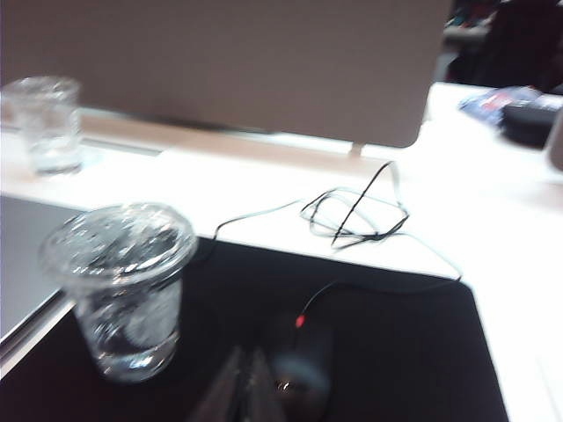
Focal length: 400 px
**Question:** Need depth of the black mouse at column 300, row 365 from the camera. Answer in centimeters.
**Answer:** 28.1 centimeters

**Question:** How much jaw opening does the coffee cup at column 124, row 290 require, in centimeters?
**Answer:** 8.9 centimeters

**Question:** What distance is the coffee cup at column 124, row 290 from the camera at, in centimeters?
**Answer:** 24.0 centimeters

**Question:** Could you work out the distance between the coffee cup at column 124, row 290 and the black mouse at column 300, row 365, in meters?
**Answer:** 0.130 meters

